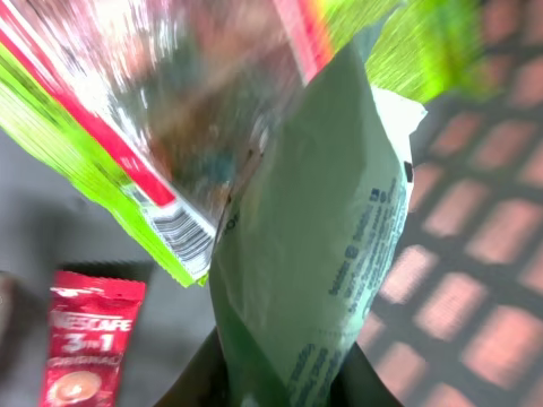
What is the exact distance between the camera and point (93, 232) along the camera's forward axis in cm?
14.0

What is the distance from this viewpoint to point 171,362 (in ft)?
0.575

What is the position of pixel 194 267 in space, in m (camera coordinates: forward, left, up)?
(0.159, 0.033, -0.028)

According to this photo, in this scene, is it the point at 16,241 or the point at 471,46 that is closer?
the point at 16,241

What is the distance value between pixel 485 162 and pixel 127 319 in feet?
0.534

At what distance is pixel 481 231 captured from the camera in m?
0.141

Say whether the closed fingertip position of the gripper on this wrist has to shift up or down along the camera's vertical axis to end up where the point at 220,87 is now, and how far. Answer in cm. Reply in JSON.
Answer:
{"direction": "up", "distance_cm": 7.7}

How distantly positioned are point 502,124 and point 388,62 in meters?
0.056

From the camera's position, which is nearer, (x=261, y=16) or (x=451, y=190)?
(x=261, y=16)

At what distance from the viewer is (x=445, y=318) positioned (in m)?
0.136

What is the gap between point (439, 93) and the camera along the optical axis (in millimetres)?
173

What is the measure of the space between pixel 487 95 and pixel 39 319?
212 millimetres

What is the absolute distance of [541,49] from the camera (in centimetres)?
14.8

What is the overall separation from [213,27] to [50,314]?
0.124 metres

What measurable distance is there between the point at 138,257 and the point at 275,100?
84 millimetres

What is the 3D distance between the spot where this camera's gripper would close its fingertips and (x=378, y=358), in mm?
73

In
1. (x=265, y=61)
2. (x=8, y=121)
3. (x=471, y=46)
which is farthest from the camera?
(x=471, y=46)

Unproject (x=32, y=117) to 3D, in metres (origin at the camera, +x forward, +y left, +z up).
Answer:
(0.117, 0.075, 0.027)

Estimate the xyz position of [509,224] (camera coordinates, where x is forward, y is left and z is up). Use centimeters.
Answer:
(13.5, -9.0, -0.8)

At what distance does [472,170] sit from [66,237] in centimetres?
16.5

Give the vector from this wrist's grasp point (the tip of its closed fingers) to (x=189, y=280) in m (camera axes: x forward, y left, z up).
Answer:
(0.066, 0.037, 0.000)

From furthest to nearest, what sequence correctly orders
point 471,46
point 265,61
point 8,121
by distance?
point 471,46 → point 265,61 → point 8,121

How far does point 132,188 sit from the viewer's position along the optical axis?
136 mm

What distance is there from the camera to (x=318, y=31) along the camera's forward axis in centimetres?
14.1

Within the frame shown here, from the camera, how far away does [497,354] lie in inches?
4.73

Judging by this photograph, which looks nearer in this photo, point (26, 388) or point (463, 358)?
point (463, 358)

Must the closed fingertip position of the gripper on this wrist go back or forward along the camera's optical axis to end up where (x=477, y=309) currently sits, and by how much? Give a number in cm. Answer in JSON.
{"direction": "forward", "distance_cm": 3.5}
